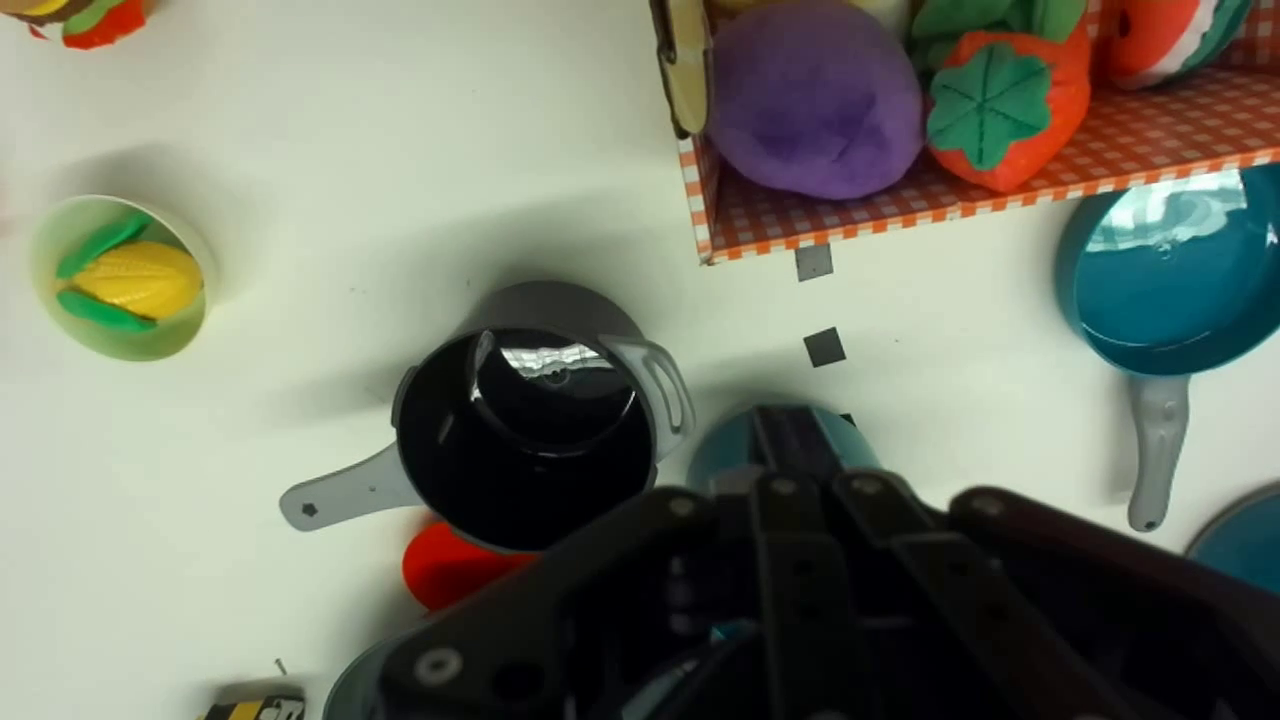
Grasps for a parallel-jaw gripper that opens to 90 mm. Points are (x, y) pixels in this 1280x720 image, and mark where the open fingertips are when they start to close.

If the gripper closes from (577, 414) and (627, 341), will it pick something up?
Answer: No

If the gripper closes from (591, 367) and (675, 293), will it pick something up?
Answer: Yes

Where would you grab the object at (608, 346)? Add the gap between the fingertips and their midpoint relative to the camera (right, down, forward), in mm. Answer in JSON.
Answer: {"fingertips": [[595, 361], [641, 292]], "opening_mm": 39, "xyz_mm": [-11, -15, 329]}

